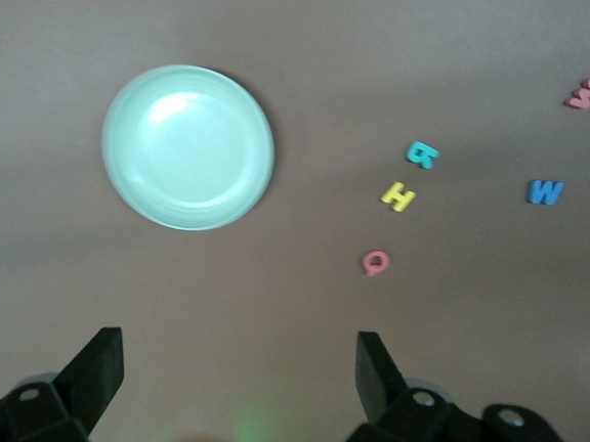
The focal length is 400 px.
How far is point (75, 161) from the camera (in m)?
0.50
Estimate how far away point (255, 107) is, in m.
0.46
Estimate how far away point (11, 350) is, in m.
0.58
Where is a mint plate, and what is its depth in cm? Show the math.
Location: (186, 148)
Edge pixels: (101, 135), (274, 160)
Size in pixels = sqrt((274 - 101)^2 + (160 - 135)^2) = 175 px
Actual size: about 20.5 cm
Depth = focal length * actual size / size in pixels = 400 * 20.5 / 175 = 46.9 cm
